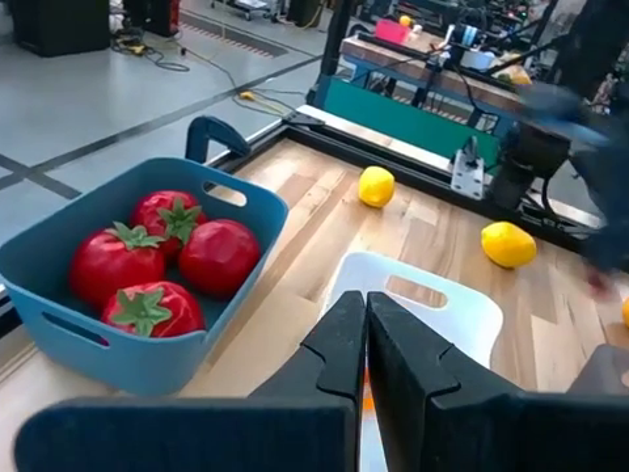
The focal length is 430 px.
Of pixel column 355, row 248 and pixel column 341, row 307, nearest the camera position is pixel column 341, row 307.
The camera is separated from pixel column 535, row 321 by 46.9 cm.
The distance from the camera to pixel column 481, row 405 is 4.3 cm.
